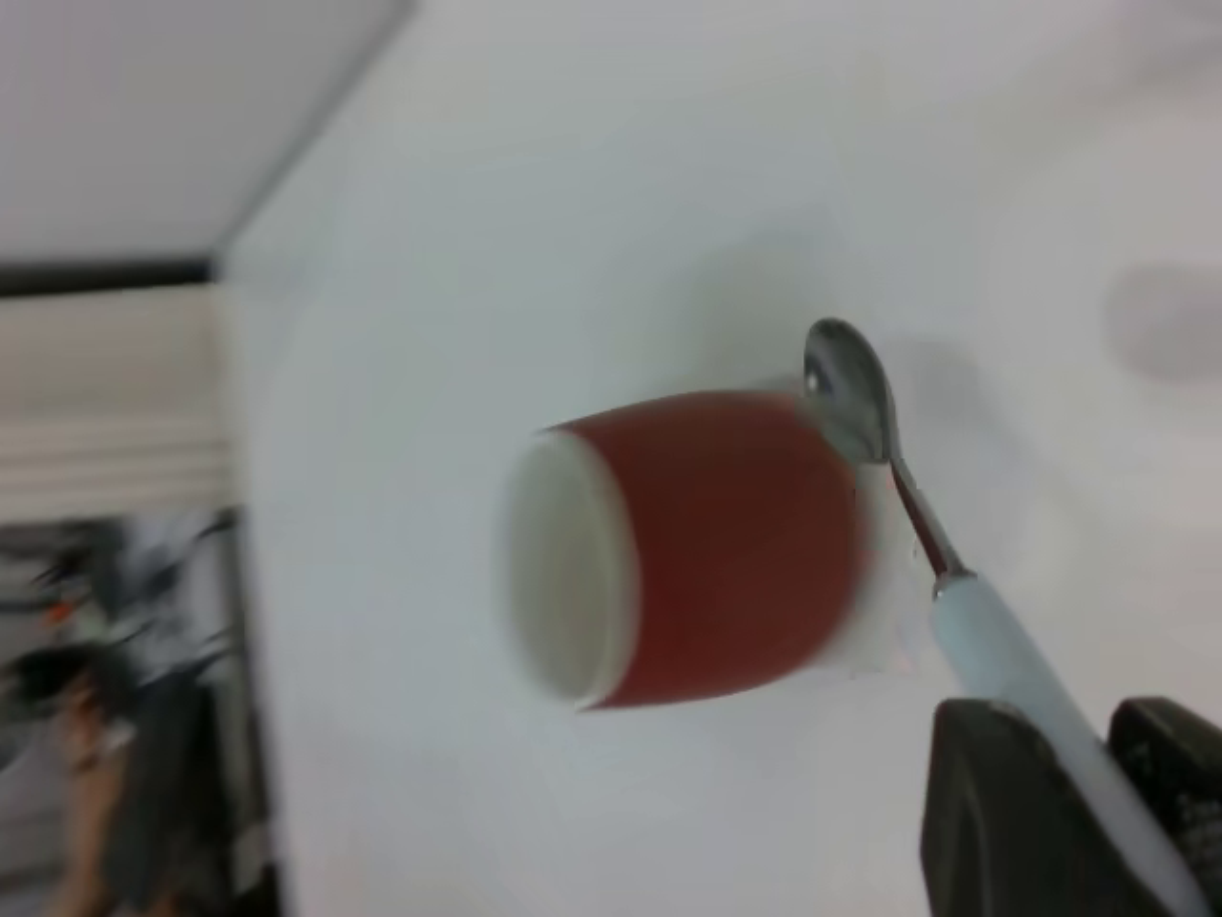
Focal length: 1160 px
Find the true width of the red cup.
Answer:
About 106mm across.
